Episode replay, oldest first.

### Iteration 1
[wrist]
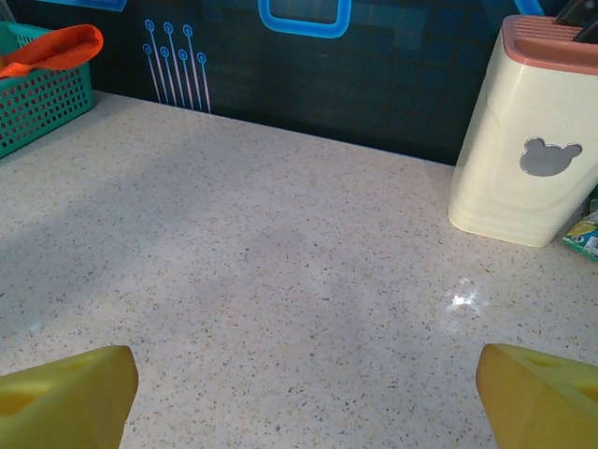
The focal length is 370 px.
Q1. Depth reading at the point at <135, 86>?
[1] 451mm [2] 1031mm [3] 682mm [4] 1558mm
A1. 3


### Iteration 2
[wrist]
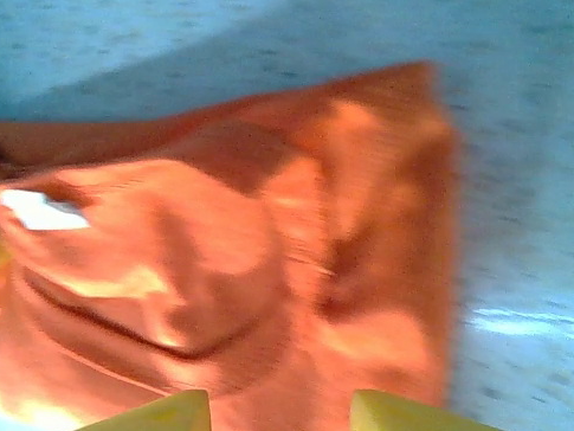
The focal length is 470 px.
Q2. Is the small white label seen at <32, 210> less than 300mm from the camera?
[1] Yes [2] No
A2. 1

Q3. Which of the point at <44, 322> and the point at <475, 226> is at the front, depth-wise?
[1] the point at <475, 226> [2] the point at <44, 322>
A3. 1

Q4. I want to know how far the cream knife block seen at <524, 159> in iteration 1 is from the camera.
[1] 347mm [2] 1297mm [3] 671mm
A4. 1

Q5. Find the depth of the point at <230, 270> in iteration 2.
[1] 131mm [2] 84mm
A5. 1

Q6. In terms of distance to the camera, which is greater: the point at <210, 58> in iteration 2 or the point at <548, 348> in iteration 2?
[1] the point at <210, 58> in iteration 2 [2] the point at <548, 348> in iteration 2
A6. 1

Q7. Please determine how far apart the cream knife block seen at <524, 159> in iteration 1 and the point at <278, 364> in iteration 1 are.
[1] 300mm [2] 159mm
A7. 1

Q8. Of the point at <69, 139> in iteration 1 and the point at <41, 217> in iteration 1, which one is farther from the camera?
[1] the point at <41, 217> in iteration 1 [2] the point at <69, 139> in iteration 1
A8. 2

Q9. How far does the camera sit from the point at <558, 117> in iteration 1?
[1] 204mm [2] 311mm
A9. 2

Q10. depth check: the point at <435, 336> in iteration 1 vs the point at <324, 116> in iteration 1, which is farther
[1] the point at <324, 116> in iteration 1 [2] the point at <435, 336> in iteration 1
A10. 1

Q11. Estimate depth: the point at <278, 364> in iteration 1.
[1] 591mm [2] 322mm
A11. 2

